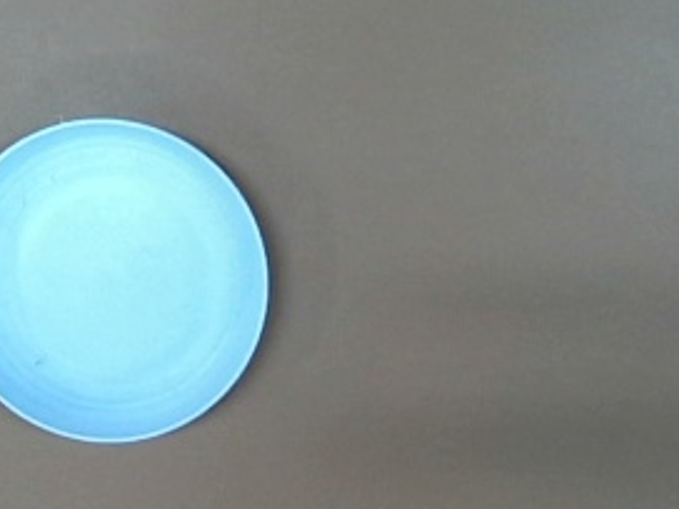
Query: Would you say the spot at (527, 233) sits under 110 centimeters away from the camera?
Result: yes
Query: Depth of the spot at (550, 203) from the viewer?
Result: 61.9 centimeters.
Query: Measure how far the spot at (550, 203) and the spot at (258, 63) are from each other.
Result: I get 19.9 centimeters.
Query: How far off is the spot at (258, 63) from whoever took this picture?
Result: It's roughly 59.9 centimeters from the lens.
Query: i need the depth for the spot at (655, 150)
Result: Estimated at 62.1 centimeters.
